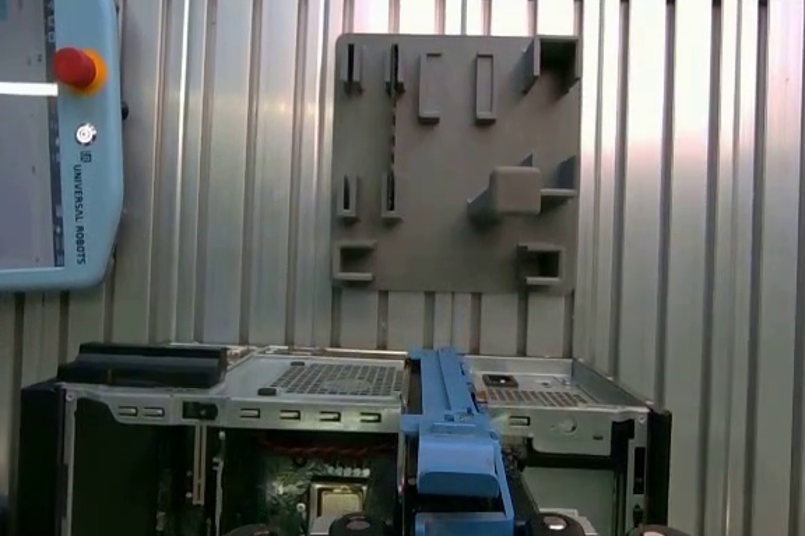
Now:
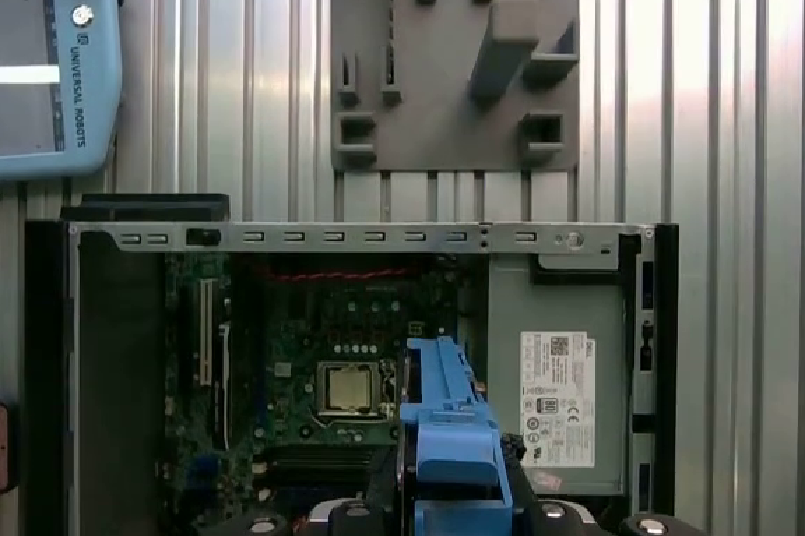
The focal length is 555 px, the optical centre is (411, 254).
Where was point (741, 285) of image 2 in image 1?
[733, 412]
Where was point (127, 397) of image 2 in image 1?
[119, 531]
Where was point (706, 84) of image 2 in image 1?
[704, 212]
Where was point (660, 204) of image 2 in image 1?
[655, 331]
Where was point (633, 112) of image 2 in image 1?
[631, 237]
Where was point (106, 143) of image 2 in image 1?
[106, 258]
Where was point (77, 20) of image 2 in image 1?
[81, 138]
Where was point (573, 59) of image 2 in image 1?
[573, 193]
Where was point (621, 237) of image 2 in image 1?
[614, 424]
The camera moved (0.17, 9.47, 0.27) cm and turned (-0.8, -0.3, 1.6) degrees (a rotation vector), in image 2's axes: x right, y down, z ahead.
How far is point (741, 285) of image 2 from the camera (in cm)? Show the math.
Match in image 1: (733, 412)
Lens distortion: small
With the camera's turn undone = (733, 412) rotated by (0.8, 0.3, -1.6) degrees = (740, 395)
Shift in y = 395 - 285 = 110 px
Pixels from centre = 395 - 254 = 141 px
Depth = (focal length · move down - pixels from centre · move ahead) / shift = (555 · 9.47 - 141 · 0.27) / 110 = (5255.85 - 38.07) / 110 = 5217.78 / 110 = 47.4 cm
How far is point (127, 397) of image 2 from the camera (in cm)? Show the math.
Match in image 1: (119, 531)
Lens distortion: small
With the camera's turn undone = (119, 531) rotated by (0.8, 0.3, -1.6) degrees = (132, 529)
Shift in y = 529 - 397 = 132 px
Pixels from centre = 529 - 254 = 275 px
Depth = (focal length · move down - pixels from centre · move ahead) / shift = (555 · 9.47 - 275 · 0.27) / 132 = (5255.85 - 74.25) / 132 = 5181.6 / 132 = 39.3 cm
